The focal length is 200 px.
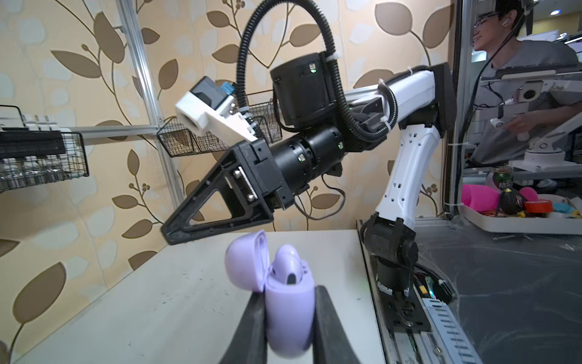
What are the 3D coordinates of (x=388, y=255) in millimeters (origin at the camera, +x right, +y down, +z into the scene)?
(178, 126, 369)

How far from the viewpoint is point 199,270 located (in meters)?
0.595

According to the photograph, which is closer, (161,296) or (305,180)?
(305,180)

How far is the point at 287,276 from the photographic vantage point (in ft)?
0.266

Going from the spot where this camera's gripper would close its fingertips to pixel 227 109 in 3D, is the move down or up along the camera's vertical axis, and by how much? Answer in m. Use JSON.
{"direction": "up", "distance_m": 0.119}

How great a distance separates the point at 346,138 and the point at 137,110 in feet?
2.710

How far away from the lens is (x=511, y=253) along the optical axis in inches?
18.79

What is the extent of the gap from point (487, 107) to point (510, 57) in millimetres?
123

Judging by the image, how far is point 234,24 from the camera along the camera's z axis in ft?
2.187

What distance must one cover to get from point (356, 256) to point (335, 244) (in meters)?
0.079

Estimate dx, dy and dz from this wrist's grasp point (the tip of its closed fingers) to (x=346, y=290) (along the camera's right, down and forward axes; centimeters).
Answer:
(12.4, 17.6, 35.8)

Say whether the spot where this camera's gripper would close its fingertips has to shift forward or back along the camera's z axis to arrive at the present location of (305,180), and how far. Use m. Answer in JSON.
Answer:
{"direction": "forward", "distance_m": 0.119}

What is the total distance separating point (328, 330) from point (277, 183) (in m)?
0.119

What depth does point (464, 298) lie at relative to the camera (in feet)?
1.274

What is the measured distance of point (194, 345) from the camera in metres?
0.381

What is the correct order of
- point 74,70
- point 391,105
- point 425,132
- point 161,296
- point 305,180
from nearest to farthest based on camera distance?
1. point 305,180
2. point 391,105
3. point 425,132
4. point 161,296
5. point 74,70

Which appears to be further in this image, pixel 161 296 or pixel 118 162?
pixel 118 162

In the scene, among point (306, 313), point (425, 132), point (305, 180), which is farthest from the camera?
point (425, 132)

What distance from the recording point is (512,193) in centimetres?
59.4

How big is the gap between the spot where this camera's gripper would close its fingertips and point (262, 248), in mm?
25

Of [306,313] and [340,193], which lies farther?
[340,193]

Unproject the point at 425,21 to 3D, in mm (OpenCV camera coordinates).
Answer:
(380, -422, 570)

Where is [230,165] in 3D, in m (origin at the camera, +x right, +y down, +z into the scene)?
(-0.047, -0.012, 0.159)

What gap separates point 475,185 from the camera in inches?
25.21

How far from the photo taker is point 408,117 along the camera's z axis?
0.389 meters

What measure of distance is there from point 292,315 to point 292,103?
0.609ft

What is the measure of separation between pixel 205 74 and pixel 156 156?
35.7 cm
